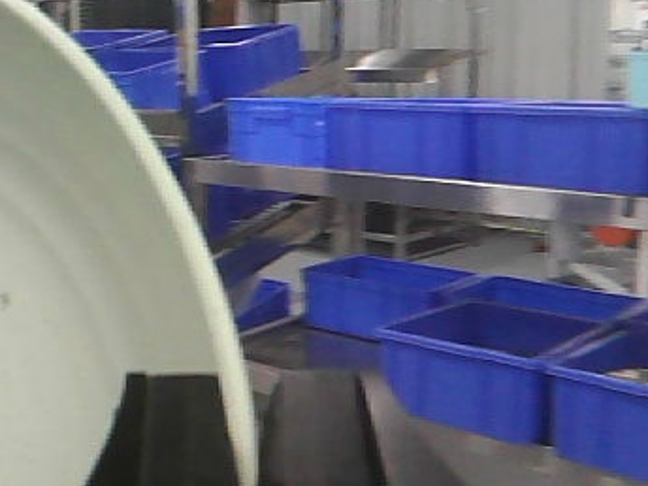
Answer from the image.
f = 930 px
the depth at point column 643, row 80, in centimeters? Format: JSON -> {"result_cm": 186.0}
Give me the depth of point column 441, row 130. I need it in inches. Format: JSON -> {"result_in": 78.6}
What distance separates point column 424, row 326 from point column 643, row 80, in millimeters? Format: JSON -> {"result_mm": 702}
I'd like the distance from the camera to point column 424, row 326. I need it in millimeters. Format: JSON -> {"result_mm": 2142}
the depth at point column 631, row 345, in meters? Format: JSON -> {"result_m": 2.073}
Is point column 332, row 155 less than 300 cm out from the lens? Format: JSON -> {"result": true}
